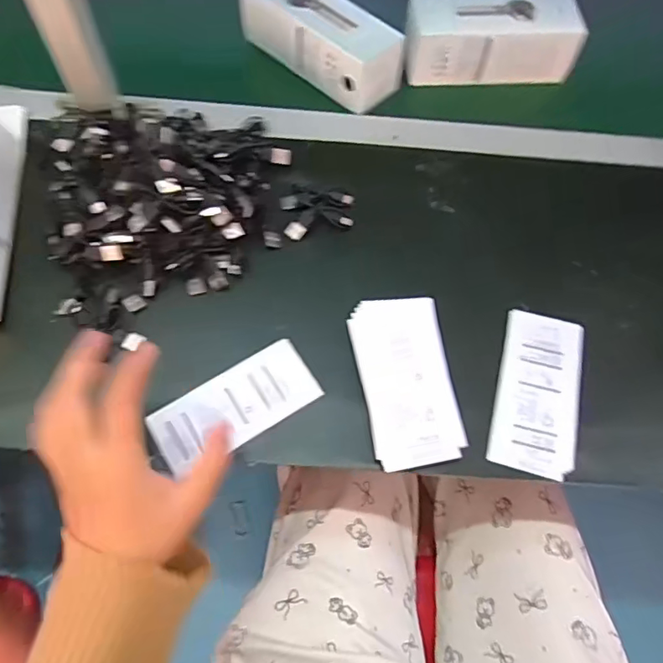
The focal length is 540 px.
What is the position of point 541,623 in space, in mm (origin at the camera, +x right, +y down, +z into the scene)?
(181, 251, 461)

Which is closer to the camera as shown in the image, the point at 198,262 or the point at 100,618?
the point at 100,618

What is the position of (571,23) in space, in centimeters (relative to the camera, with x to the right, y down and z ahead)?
(23.2, -29.8, 51.7)

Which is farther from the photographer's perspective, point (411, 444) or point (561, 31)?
point (561, 31)

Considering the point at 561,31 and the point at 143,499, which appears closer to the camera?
the point at 143,499

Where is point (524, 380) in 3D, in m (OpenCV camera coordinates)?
(0.151, 0.038, 0.420)

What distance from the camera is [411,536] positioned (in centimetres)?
55.1

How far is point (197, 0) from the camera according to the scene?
0.641 metres

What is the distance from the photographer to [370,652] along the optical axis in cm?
44.6

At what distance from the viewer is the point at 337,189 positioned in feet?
1.569

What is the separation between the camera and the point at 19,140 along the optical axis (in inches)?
19.71

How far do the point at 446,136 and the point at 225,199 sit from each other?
24.3 centimetres

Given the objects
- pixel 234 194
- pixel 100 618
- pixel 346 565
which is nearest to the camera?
pixel 100 618

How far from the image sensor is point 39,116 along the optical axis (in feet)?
1.732

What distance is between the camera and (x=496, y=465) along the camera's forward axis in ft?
1.277

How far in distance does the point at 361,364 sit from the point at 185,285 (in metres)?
0.159

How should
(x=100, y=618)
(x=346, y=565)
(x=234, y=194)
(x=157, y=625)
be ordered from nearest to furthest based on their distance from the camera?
(x=100, y=618), (x=157, y=625), (x=234, y=194), (x=346, y=565)

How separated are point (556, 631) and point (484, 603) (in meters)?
0.061

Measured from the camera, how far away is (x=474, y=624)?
49.0 cm

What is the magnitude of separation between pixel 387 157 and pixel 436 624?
1.532 ft

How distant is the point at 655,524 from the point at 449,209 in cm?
85.8

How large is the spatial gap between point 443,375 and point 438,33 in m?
0.333

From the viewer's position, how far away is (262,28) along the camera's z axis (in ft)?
1.808
